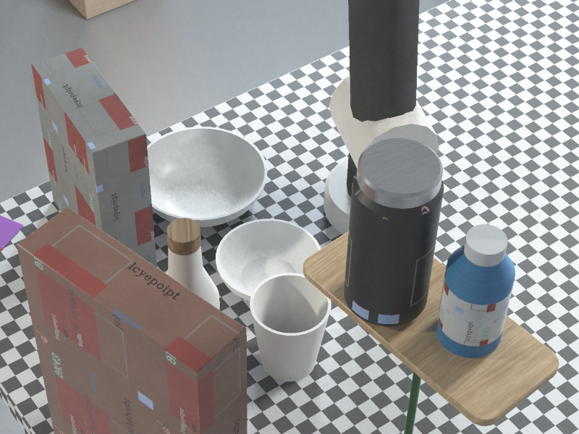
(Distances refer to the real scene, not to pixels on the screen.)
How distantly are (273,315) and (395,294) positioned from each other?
36.2cm

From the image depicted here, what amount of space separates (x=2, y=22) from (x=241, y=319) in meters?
1.535

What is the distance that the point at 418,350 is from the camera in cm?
98.3

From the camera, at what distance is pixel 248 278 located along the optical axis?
139.3 centimetres

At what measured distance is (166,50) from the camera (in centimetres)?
263.9

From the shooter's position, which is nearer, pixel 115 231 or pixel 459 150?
pixel 115 231

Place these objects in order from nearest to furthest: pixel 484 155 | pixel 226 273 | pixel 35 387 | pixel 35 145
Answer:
pixel 35 387 → pixel 226 273 → pixel 484 155 → pixel 35 145

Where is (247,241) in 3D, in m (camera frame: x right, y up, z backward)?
(-0.047, -0.028, -1.412)

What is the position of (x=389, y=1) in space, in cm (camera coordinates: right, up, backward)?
(9.5, 20.5, -121.5)

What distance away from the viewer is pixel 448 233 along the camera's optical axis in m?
1.451

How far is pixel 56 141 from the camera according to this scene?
1.352m

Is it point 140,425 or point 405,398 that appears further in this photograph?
point 405,398

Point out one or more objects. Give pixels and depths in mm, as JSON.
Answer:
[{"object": "bottle", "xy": [476, 294], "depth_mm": 926}]

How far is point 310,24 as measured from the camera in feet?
8.889

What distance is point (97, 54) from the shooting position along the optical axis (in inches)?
103.42

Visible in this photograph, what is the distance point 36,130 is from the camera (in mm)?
2465

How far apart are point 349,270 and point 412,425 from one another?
210mm

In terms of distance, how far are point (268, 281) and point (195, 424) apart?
0.982 ft
